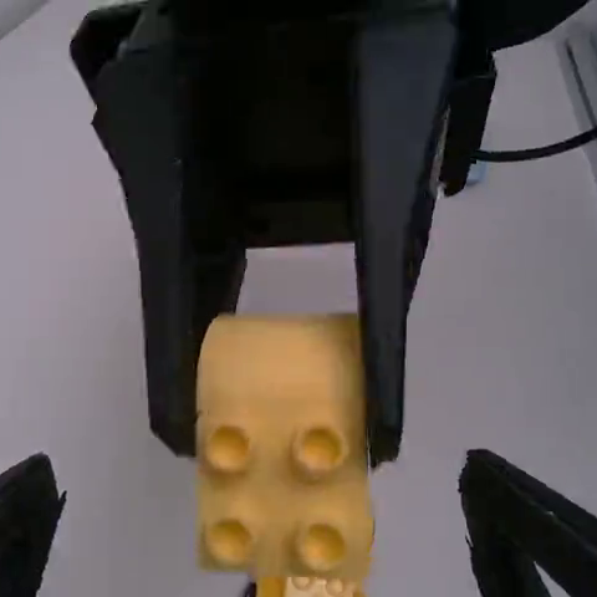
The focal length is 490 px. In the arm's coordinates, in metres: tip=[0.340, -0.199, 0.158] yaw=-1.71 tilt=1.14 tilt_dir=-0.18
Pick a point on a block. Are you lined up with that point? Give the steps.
Block: pixel (285, 435)
Spot straight below the gripper: (260, 479)
Gap right in the image ≈ 0.003 m
Gap up in the image ≈ 0.000 m
Image right, in the arm's axes = (cos(yaw), sin(yaw)) = (cos(-1.71), sin(-1.71)) = (-0.139, -0.990)
Image up, in the arm's axes = (-sin(yaw), cos(yaw)) = (0.990, -0.139)
Move = gap right · image right + gap up · image up = 0.003 · (-0.139, -0.990) + 0.000 · (0.990, -0.139) = (0.000, -0.003) m
New position = tip + move = (0.340, -0.199) + (0.000, -0.003) = (0.340, -0.202) m
Distance to move = √(0.000² + (-0.003)²) = 0.003 m
Lined up (within 0.02 m)? 0.003 < 0.02, so yes
